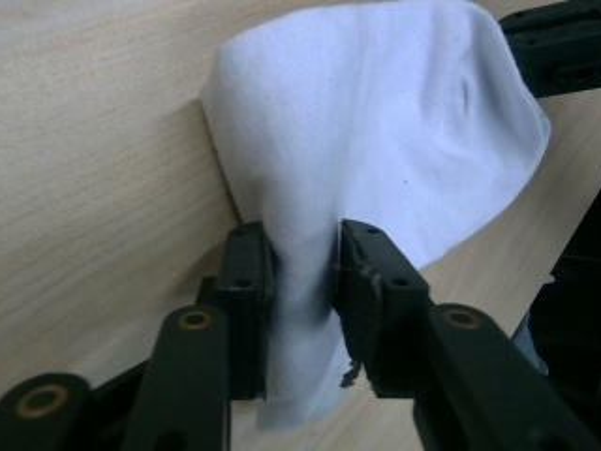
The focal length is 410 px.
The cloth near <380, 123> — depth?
121 mm
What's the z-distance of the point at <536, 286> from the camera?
225 mm
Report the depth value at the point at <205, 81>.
108 mm
